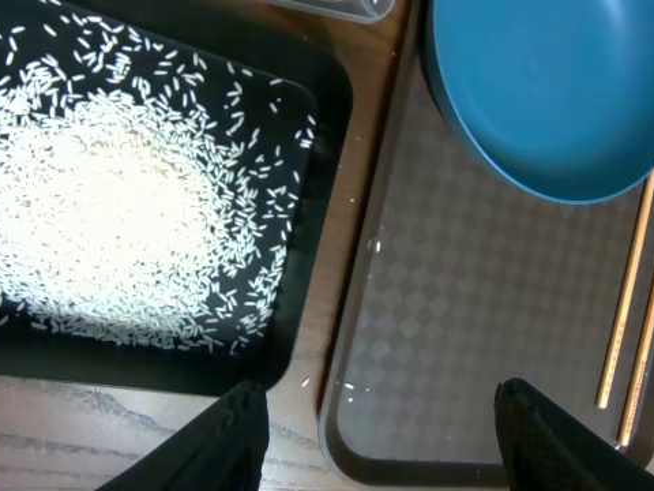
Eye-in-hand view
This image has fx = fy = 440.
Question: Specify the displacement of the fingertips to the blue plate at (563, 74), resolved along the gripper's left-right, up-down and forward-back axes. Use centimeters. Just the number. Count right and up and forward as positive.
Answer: [13.4, 4.4, 27.1]

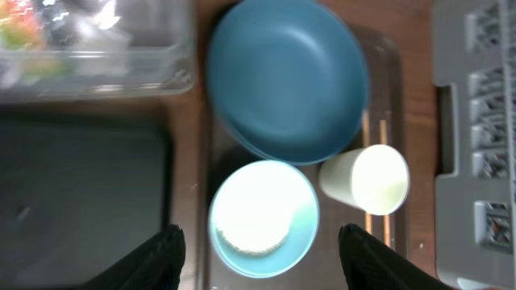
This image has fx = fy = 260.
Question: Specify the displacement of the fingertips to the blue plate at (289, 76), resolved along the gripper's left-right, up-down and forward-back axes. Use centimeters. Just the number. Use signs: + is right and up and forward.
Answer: [3.8, 0.1, 27.9]

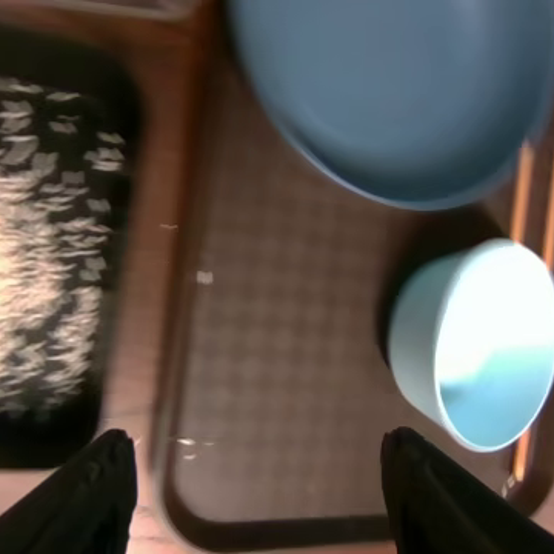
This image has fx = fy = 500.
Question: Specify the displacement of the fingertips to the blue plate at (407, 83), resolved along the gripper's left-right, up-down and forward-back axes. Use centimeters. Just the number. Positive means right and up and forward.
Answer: [9.5, 4.4, 26.1]

